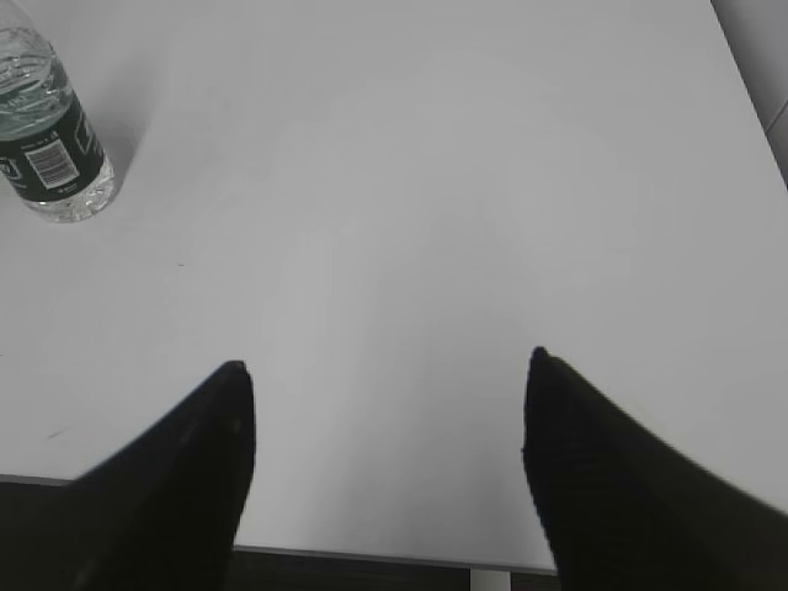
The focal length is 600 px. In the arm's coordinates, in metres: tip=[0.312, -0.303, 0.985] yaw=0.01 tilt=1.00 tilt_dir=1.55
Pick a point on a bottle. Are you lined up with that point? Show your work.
Bottle: pixel (49, 142)
Going straight down, the gripper lands at: (365, 559)
Offset right in the picture ≈ -0.186 m
Offset up in the picture ≈ 0.218 m
Picture right, in the arm's axes = (cos(yaw), sin(yaw)) = (cos(0.01), sin(0.01)) = (1.000, 0.010)
Picture up, in the arm's axes = (-sin(yaw), cos(yaw)) = (-0.010, 1.000)
Move = offset right × picture right + offset up × picture up = -0.186 × (1.000, 0.010) + 0.218 × (-0.010, 1.000) = (-0.188, 0.216) m
New position = tip + move = (0.312, -0.303) + (-0.188, 0.216) = (0.124, -0.087) m
Length of the move = √((-0.188)² + 0.216²) = 0.286 m
Lined up (within 0.02 m)? 0.286 ≥ 0.02, so no
